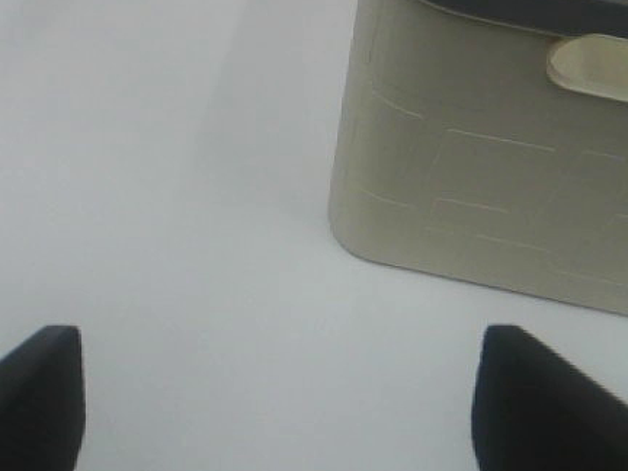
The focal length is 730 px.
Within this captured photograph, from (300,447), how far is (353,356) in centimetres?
6.0

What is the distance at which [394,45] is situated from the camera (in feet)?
0.955

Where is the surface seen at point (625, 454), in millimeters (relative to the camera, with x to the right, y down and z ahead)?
(34, 24, 83)

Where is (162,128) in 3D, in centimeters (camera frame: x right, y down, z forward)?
(-10.4, -7.3, 49.1)

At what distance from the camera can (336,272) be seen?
44.3cm

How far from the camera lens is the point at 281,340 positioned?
412 millimetres

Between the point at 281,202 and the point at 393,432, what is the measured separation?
0.158 m

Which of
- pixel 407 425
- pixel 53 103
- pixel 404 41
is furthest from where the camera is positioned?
pixel 53 103

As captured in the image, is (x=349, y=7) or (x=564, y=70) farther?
(x=349, y=7)

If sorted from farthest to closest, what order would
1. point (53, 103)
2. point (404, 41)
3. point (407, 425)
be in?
point (53, 103) → point (407, 425) → point (404, 41)

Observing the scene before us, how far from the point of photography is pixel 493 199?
362mm

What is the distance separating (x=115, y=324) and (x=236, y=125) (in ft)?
0.555

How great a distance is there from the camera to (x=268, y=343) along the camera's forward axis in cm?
41.0

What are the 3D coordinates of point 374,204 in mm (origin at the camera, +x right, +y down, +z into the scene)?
(32, -17, 390)

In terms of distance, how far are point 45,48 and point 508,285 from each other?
361 millimetres

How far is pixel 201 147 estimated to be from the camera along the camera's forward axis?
0.486 metres

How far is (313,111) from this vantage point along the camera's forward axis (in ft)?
1.705

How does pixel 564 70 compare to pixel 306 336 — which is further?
pixel 306 336

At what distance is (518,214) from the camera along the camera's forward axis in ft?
1.214

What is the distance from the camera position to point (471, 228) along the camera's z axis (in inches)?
15.33

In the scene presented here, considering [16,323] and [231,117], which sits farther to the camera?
[231,117]

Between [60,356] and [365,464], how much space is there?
0.973 feet

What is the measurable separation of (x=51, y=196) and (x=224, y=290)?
126 mm
